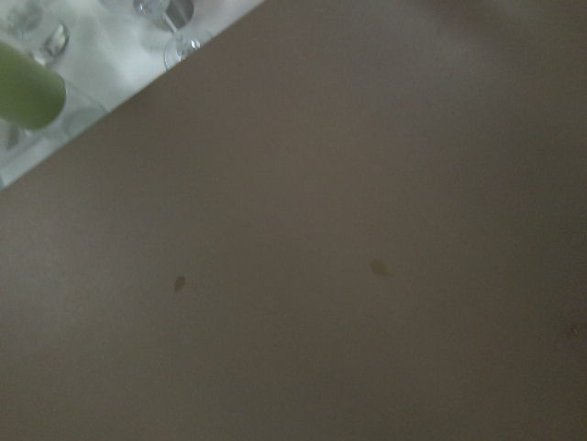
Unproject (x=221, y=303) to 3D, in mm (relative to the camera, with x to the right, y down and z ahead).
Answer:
(-62, 69, 367)

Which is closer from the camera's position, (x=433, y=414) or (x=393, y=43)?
(x=433, y=414)

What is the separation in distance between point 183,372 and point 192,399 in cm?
2.3

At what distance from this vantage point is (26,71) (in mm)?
403

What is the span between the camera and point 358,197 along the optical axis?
0.36 metres

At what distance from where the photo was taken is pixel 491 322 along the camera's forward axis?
32.7 centimetres

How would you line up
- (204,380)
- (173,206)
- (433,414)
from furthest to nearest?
(173,206) → (204,380) → (433,414)

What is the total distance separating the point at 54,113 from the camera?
17.52 inches

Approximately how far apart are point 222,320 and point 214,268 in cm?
4.5

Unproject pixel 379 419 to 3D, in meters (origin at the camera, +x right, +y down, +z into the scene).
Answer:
(0.066, 0.152, 0.331)

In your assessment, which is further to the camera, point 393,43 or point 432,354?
point 393,43

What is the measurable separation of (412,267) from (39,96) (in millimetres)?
395

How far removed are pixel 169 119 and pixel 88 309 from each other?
0.622ft

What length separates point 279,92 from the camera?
1.272 feet

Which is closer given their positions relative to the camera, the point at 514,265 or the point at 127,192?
the point at 514,265

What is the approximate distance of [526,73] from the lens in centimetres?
35.2

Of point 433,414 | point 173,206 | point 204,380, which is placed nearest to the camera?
point 433,414

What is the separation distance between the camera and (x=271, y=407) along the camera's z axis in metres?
0.35

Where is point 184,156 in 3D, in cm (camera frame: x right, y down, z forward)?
(-10.1, -6.1, 39.4)

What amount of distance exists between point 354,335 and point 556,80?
265 millimetres

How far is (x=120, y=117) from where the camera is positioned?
41.3cm

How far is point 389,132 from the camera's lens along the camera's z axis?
1.195 feet

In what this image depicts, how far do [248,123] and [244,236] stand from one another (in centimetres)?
10.3
